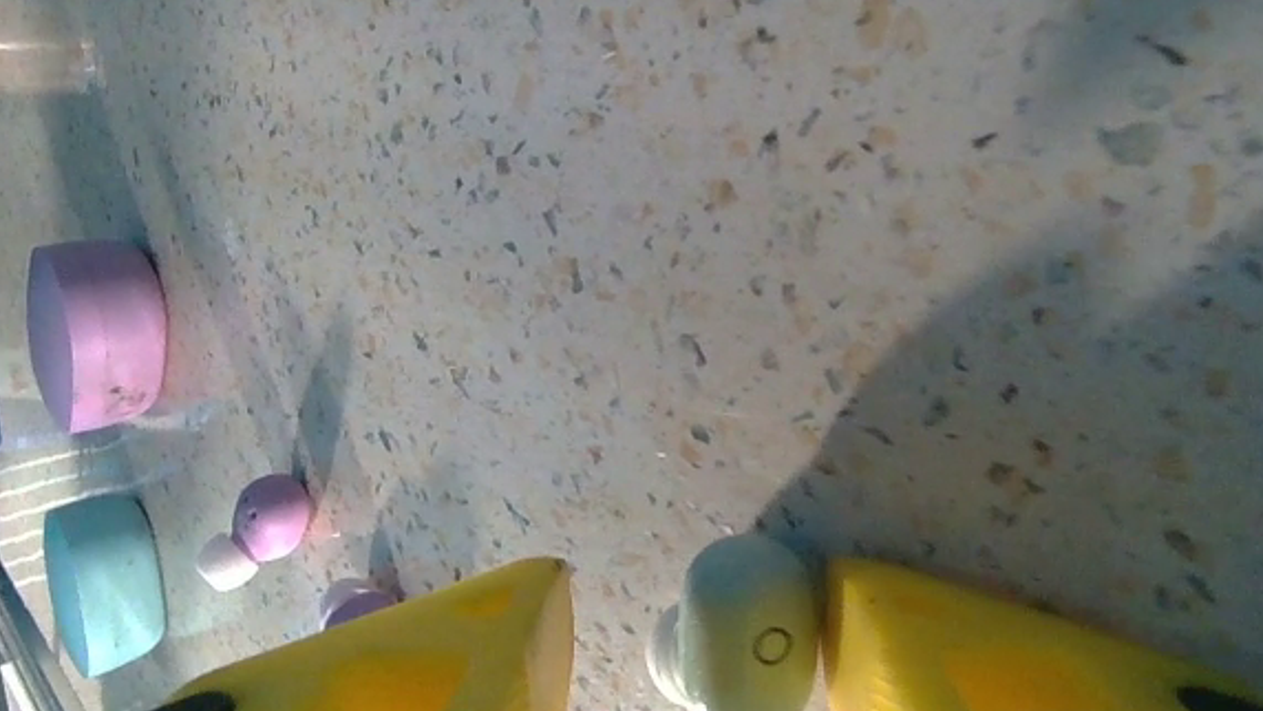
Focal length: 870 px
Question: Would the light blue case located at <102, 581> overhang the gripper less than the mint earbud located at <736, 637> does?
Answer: no

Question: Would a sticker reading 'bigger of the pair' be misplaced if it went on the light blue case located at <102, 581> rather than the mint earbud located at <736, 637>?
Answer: no

